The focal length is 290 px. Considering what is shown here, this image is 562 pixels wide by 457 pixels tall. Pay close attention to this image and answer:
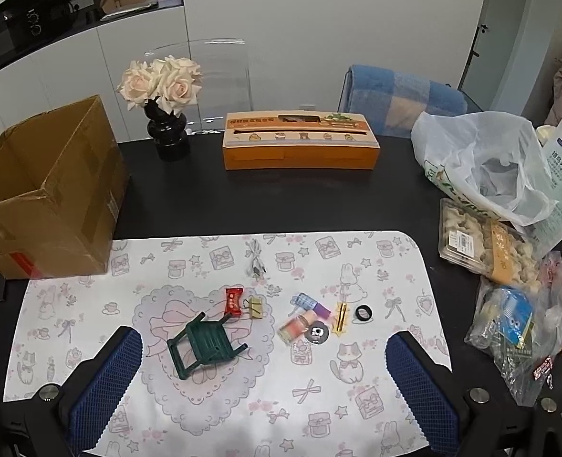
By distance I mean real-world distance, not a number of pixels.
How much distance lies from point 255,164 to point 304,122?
15.5cm

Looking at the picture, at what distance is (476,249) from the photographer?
1.576 feet

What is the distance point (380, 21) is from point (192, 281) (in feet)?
4.35

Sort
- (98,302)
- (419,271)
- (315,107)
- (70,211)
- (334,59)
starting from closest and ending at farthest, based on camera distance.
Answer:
(70,211) < (98,302) < (419,271) < (334,59) < (315,107)

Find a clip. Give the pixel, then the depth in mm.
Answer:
(256,307), 442 mm

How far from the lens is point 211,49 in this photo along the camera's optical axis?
116.9cm

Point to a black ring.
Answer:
(363,313)

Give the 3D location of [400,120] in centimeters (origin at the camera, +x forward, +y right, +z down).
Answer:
(86.6, 39.5, -35.7)

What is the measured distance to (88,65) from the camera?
3.760ft

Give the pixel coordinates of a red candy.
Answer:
[233, 300]

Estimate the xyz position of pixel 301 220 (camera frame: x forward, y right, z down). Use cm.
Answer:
(56.3, 4.0, -1.6)

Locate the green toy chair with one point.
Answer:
[206, 343]

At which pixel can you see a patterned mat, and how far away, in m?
(213,403), 0.349 m

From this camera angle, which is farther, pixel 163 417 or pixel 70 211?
pixel 70 211

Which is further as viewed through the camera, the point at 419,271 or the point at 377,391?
the point at 419,271

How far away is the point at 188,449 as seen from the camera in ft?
0.98

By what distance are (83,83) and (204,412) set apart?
1.71 m

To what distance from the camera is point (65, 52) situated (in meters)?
1.05

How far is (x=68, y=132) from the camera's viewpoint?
532 millimetres

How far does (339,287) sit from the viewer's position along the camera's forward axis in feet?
1.57

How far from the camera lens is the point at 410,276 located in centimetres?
49.8

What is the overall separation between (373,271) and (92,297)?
0.51m
